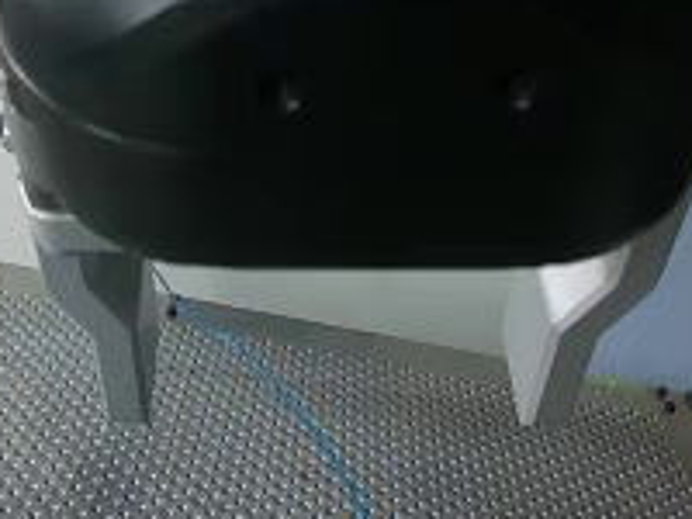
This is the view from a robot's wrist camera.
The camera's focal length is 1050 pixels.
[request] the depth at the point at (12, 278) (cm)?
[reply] 102.6 cm.
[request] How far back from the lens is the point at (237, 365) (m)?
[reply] 0.959 m.
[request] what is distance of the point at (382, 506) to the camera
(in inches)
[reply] 31.7 in.
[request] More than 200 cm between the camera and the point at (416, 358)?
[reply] No.
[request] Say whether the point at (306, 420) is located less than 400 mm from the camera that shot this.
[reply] No.
